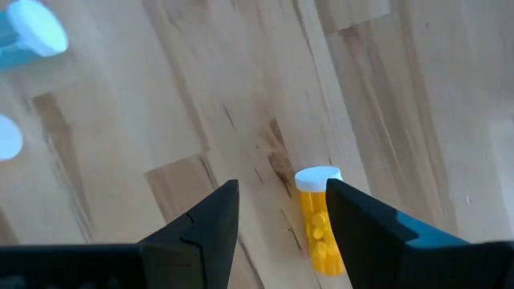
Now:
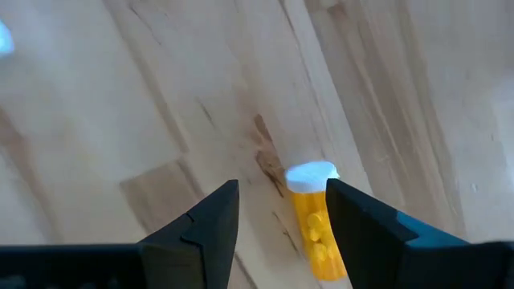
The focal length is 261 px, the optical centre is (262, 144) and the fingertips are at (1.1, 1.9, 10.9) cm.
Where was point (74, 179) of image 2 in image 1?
[107, 166]
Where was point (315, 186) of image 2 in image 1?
[321, 187]
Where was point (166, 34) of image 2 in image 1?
[199, 43]
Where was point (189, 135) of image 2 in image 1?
[211, 134]
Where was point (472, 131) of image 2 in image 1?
[468, 149]
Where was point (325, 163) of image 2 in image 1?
[331, 168]
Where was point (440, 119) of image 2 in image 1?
[438, 135]
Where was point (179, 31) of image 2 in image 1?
[210, 42]
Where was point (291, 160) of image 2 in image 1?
[300, 163]
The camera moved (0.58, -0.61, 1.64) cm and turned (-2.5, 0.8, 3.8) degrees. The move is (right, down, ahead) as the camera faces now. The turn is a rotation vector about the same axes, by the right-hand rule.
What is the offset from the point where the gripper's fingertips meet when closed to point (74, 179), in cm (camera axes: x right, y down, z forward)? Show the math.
Same point in image 1: (107, 166)
Lens distortion: small
Corrected for the turn = (107, 166) rotated by (2.5, -0.8, -3.8) degrees = (104, 165)
Parallax in x = 104 − 74 = 30 px
Pixels from centre = 104 − 262 = -158 px
Depth = (focal length × move right − pixels from centre × move ahead) / parallax = (261 × 0.58 − (-158) × 1.64) / 30 = (151.38 − (-259.12)) / 30 = 410.5 / 30 = 13.7 cm
Right of the camera = (x − centre x) × depth / focal length = (74 − 262) × 13.7 / 261 = -9.9 cm
Down from the camera = (y − centre y) × depth / focal length = (179 − 144) × 13.7 / 261 = 1.8 cm
Offset = (right, down, depth) − fingertips = (-9.9, 1.8, 13.7) − (1.1, 1.9, 10.9) = (-11.0, -0.1, 2.8) cm
Between the fingers? no
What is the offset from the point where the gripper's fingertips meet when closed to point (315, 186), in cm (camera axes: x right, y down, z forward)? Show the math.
Same point in image 1: (321, 187)
Lens distortion: small
Corrected for the turn = (321, 187) rotated by (2.5, -0.8, -3.8) degrees = (319, 171)
Parallax in y = 171 − 186 = -15 px
Pixels from centre = 171 − 144 = 27 px
Depth = (focal length × move down − pixels from centre × move ahead) / parallax = (261 × (-0.61) − 27 × 1.64) / (-15) = (-159.21 − 44.28) / (-15) = -203.49 / (-15) = 13.6 cm
Right of the camera = (x − centre x) × depth / focal length = (315 − 262) × 13.6 / 261 = 2.8 cm
Down from the camera = (y − centre y) × depth / focal length = (186 − 144) × 13.6 / 261 = 2.2 cm
Offset = (right, down, depth) − fingertips = (2.8, 2.2, 13.6) − (1.1, 1.9, 10.9) = (1.7, 0.3, 2.7) cm
Between the fingers? no
